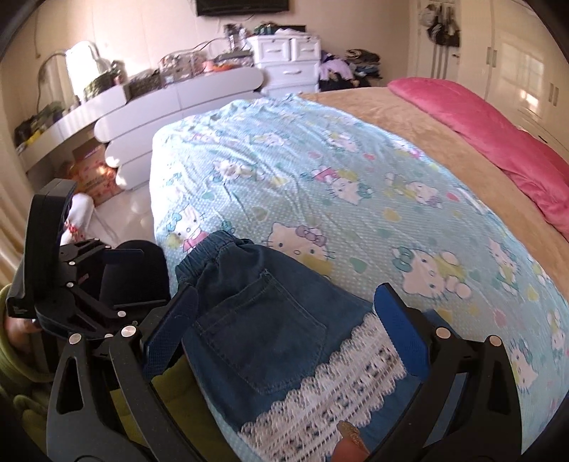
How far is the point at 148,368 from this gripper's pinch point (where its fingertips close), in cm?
9.0

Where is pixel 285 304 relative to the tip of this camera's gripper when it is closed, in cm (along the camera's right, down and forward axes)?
(0.1, 4.5, 9.4)

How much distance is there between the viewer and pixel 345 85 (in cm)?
150.8

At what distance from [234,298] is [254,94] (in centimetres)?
151.3

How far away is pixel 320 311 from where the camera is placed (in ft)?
0.715

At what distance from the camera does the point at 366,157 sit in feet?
1.501

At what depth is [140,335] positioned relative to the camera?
6.3 cm

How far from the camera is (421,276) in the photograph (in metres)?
0.251

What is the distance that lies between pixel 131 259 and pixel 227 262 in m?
0.124

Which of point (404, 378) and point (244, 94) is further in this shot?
point (244, 94)

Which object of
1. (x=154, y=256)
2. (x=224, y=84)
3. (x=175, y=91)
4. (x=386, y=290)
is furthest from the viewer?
(x=224, y=84)

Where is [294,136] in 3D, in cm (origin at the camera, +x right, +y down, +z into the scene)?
(2.8, -23.4, 53.4)

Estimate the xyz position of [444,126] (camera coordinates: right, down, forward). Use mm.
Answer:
(689, -431, 680)

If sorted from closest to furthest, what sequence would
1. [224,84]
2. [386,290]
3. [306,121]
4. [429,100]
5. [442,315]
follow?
1. [386,290]
2. [442,315]
3. [306,121]
4. [429,100]
5. [224,84]

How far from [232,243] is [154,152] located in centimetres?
56.1

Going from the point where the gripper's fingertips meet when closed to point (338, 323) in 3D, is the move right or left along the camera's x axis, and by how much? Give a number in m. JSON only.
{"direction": "right", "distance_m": 0.056}

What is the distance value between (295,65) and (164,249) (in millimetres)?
1681

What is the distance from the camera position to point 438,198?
356 mm

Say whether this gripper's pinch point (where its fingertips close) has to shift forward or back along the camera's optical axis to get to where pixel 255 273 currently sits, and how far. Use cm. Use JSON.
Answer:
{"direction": "forward", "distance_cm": 9.7}

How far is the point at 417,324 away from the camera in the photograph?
0.069 meters

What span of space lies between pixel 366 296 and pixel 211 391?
20.4 centimetres

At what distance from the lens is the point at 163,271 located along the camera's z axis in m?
0.281

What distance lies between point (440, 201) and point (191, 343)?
466 mm

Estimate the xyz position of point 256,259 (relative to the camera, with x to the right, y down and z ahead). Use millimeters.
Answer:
(-29, 35, 233)

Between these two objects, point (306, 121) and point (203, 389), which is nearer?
point (203, 389)

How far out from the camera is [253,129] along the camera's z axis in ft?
1.885

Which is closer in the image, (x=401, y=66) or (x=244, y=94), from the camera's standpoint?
(x=244, y=94)
